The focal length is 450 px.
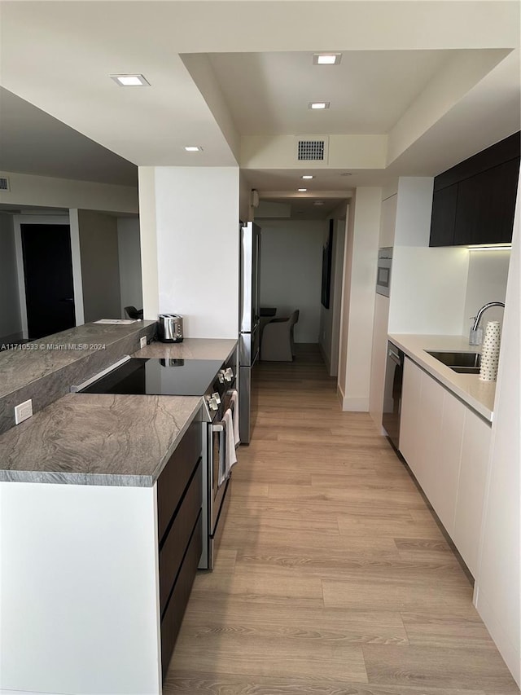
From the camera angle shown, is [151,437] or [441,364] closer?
[151,437]

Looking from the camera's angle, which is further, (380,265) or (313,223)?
(313,223)

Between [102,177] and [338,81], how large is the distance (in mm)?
4272

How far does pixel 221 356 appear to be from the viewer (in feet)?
10.0

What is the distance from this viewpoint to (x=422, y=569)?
91.8 inches

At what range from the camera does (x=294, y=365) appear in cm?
676

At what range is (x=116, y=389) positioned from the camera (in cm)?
223

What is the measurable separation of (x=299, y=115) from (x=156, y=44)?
1.73m

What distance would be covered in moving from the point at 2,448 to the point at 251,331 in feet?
8.26

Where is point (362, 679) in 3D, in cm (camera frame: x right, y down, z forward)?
(39, 127, 172)

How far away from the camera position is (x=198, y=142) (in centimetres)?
271

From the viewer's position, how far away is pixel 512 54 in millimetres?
1533

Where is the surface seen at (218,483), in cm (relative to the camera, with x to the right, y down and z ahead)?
(-23, 74, 244)

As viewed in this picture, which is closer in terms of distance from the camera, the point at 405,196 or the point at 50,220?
the point at 405,196

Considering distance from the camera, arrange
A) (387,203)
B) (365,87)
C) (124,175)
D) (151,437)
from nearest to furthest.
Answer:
(151,437) → (365,87) → (387,203) → (124,175)

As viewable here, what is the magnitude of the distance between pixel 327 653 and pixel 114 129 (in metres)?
2.73

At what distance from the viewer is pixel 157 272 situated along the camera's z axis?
12.1 feet

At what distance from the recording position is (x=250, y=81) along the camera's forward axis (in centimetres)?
246

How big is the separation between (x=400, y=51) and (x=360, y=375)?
3.17 metres

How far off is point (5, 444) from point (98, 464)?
0.41 meters

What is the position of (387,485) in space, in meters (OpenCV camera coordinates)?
(0.90, 0.98, 3.20)

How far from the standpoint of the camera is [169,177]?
350 cm

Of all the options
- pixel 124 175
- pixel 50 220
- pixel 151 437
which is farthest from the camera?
pixel 50 220
